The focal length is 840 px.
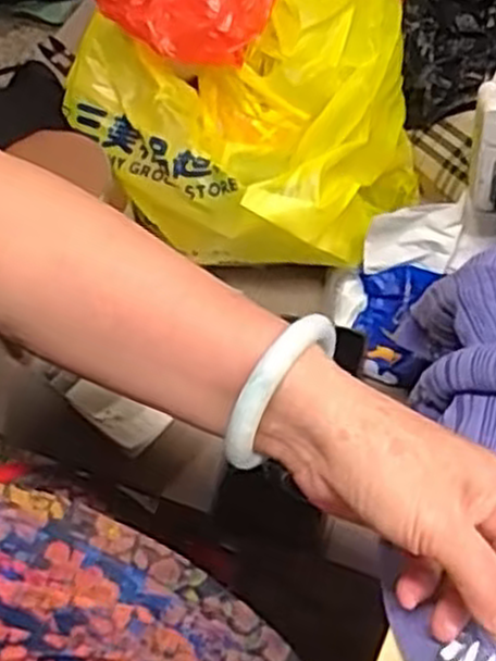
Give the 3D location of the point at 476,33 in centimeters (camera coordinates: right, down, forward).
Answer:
(19.5, -25.3, 68.4)

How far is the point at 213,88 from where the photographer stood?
66.8 cm

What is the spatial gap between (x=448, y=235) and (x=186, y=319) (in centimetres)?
31.5

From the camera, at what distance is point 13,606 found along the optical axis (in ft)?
1.308

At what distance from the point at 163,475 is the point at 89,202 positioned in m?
0.292

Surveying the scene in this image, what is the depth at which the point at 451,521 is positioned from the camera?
318 mm

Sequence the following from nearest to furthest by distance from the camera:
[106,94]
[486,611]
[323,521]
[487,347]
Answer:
[486,611] < [487,347] < [323,521] < [106,94]

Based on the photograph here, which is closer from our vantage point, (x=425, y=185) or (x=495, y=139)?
(x=495, y=139)

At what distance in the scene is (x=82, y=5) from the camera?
64.53 inches

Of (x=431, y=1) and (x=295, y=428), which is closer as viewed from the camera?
(x=295, y=428)

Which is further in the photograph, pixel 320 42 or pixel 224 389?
pixel 320 42

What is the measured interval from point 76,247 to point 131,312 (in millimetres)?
38

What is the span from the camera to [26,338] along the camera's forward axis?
379 millimetres

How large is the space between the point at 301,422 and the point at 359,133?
35.9 cm

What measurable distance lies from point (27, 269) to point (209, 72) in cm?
34.9

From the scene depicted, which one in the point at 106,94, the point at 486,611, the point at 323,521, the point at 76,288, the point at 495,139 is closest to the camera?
the point at 486,611

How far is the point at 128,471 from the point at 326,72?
13.10 inches

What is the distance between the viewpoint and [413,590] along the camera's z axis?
14.09 inches

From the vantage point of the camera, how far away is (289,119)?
0.661m

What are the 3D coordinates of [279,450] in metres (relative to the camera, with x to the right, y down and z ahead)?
(0.013, 0.048, 0.348)

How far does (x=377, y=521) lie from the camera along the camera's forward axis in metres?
0.319

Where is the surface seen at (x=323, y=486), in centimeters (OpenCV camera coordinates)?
(3.0, 6.1, 33.9)

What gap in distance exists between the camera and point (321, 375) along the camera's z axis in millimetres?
340
